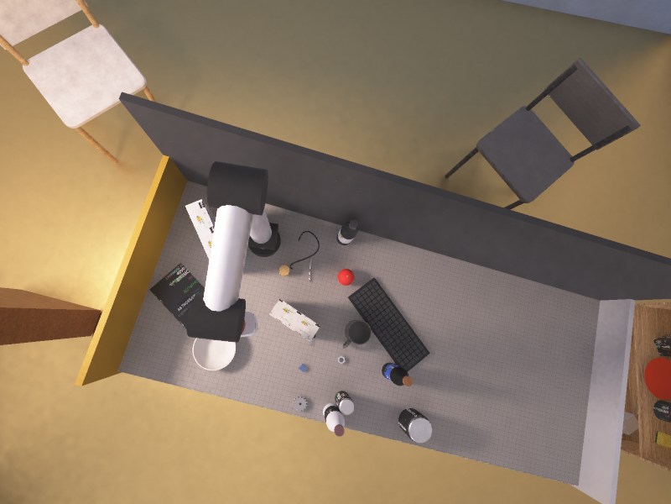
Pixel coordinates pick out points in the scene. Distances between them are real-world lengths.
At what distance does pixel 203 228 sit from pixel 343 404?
72.5 cm

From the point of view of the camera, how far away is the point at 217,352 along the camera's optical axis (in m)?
1.322

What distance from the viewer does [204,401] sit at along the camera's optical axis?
2048 millimetres

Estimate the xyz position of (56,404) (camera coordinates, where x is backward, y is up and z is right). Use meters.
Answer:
(-1.959, -0.812, -1.488)

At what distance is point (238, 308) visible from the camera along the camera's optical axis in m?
0.773

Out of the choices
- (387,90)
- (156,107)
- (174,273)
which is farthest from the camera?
(387,90)

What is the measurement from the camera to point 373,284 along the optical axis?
1.420 meters

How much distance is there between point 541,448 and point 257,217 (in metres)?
1.385

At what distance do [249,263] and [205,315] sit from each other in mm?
646

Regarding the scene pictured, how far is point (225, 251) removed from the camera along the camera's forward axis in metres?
0.737

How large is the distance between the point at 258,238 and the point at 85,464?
5.741 ft

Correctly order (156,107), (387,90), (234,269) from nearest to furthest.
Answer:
(234,269) → (156,107) → (387,90)

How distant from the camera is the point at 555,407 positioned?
4.729 feet

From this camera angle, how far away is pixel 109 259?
2.115m

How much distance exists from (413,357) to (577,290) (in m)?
0.728

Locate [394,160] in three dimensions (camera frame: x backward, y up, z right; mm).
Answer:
(-2435, 603, 392)

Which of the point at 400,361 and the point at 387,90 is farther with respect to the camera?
the point at 387,90

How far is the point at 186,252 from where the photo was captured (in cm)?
137.2

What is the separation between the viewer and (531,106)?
204.4cm

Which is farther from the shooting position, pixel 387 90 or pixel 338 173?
pixel 387 90

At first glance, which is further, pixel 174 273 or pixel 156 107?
pixel 174 273

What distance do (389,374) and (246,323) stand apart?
59.3 cm

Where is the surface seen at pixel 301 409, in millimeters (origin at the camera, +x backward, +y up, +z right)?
(-1311, -561, -121)
